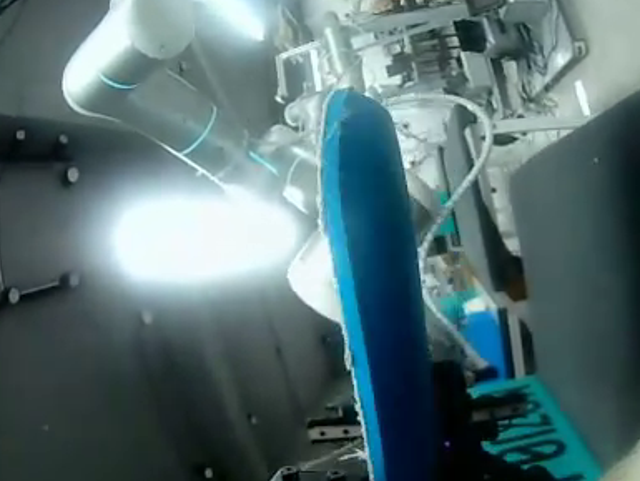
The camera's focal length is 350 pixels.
Please determine whether the point at 639,168 is closer to the camera than the point at 529,361. Answer yes or no. Yes
depth of the point at 201,368
[cm] Write numbers in words. Three hundred four centimetres
The point at 211,45 is further than the point at 150,160 by how much? [cm] Write numbers in words. One hundred twenty-three centimetres
How big is the depth gap between the point at 536,94 and the point at 620,283? [cm] Write numbers in words. One hundred fifty-six centimetres
How much distance lies between the point at 150,160 and the point at 201,368, point to point? [cm] Write numbers in words. One hundred ninety-eight centimetres
